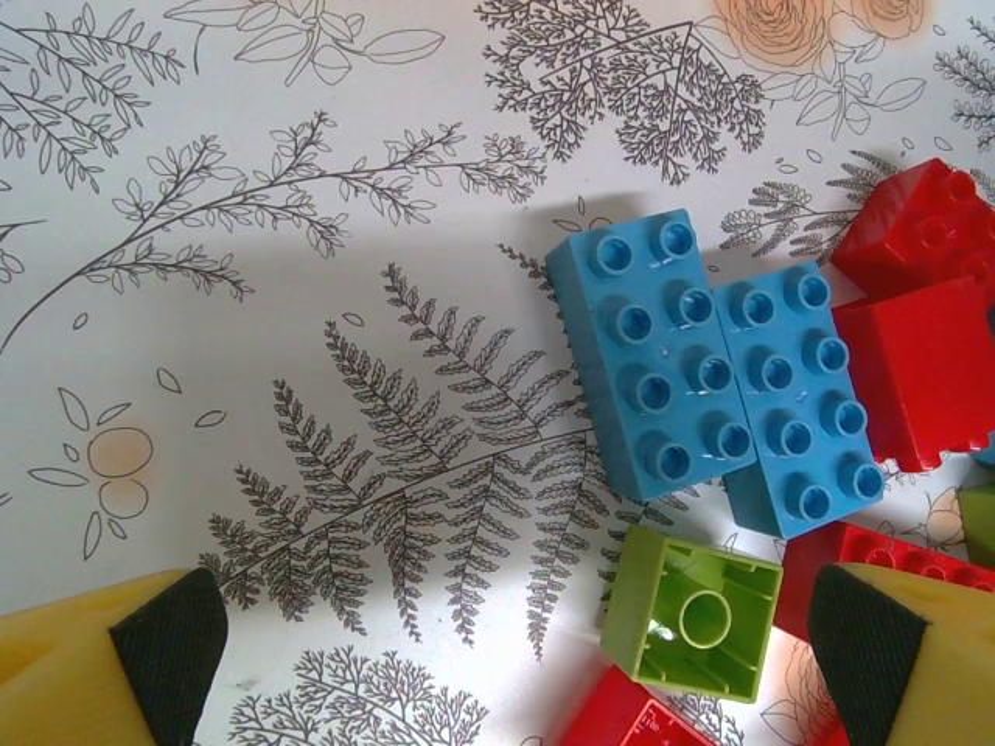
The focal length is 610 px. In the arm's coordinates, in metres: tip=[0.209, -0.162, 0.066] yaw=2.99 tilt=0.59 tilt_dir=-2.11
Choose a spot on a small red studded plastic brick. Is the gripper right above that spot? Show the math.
Small red studded plastic brick: pixel (921, 345)
Spot straight below the gripper: (456, 536)
Offset right in the picture ≈ 0.105 m
Offset up in the picture ≈ 0.044 m
Picture right, in the arm's axes = (cos(yaw), sin(yaw)) = (cos(2.99), sin(2.99)) = (-0.989, 0.151)
Picture up, in the arm's axes = (-sin(yaw), cos(yaw)) = (-0.151, -0.989)
Move = offset right × picture right + offset up × picture up = 0.105 × (-0.989, 0.151) + 0.044 × (-0.151, -0.989) = (-0.110, -0.028) m
Target = tip + move = (0.209, -0.162) + (-0.110, -0.028) = (0.099, -0.190) m
Length of the move = √((-0.110)² + (-0.028)²) = 0.114 m
Lined up (within 0.02 m)? 0.114 ≥ 0.02, so no
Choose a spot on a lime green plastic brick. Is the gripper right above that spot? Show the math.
Lime green plastic brick: pixel (689, 617)
Spot straight below the gripper: (456, 536)
Offset right in the picture ≈ 0.054 m
Offset up in the picture ≈ -0.020 m
Picture right, in the arm's axes = (cos(yaw), sin(yaw)) = (cos(2.99), sin(2.99)) = (-0.989, 0.151)
Picture up, in the arm's axes = (-sin(yaw), cos(yaw)) = (-0.151, -0.989)
Move = offset right × picture right + offset up × picture up = 0.054 × (-0.989, 0.151) + (-0.020) × (-0.151, -0.989) = (-0.050, 0.028) m
Target = tip + move = (0.209, -0.162) + (-0.050, 0.028) = (0.159, -0.134) m
Length of the move = √((-0.050)² + 0.028²) = 0.057 m
Lined up (within 0.02 m)? 0.057 ≥ 0.02, so no
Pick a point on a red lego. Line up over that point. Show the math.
Red lego: pixel (837, 543)
Spot straight below the gripper: (456, 536)
Offset right in the picture ≈ 0.093 m
Offset up in the picture ≈ -0.004 m
Picture right, in the arm's axes = (cos(yaw), sin(yaw)) = (cos(2.99), sin(2.99)) = (-0.989, 0.151)
Picture up, in the arm's axes = (-sin(yaw), cos(yaw)) = (-0.151, -0.989)
Move = offset right × picture right + offset up × picture up = 0.093 × (-0.989, 0.151) + (-0.004) × (-0.151, -0.989) = (-0.091, 0.018) m
Target = tip + move = (0.209, -0.162) + (-0.091, 0.018) = (0.118, -0.144) m
Length of the move = √((-0.091)² + 0.018²) = 0.093 m
Lined up to begin with (within 0.02 m)? 0.093 ≥ 0.02, so no
